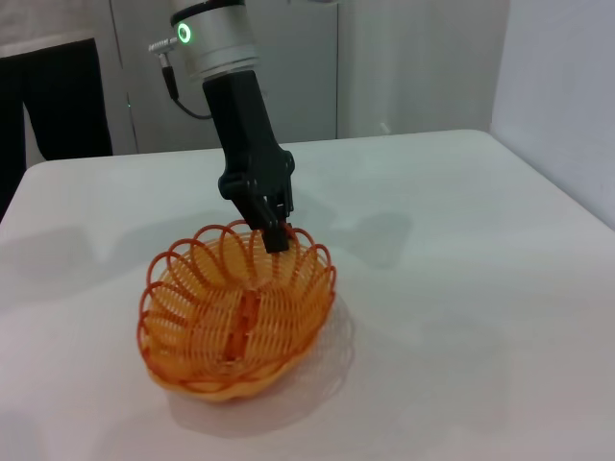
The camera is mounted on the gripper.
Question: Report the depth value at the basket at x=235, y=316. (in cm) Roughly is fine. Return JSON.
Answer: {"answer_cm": 44}

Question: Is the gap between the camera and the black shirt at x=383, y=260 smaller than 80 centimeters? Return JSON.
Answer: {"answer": null}

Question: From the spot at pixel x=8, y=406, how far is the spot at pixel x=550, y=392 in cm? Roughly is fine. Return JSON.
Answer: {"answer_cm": 37}

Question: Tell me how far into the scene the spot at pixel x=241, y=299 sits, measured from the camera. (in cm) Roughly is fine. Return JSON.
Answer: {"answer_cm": 46}

